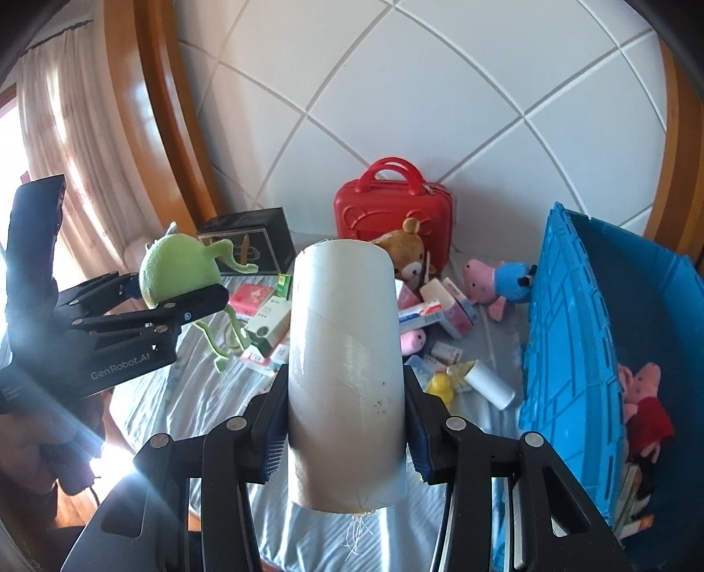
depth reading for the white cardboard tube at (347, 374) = 9.1 centimetres
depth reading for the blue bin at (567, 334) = 24.1 centimetres
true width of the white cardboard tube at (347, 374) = 4.4 centimetres
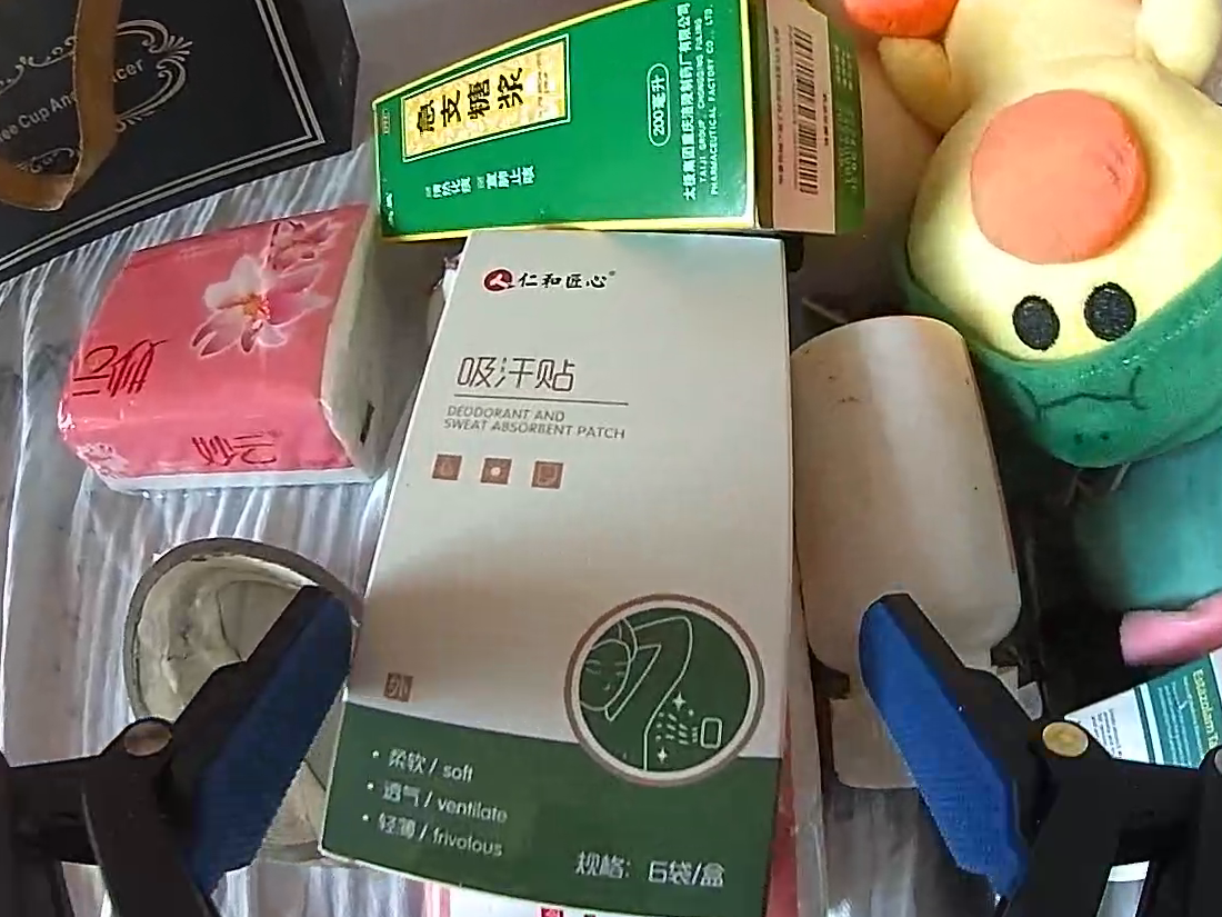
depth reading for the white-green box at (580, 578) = 11.5 centimetres
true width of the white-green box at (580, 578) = 7.4 centimetres
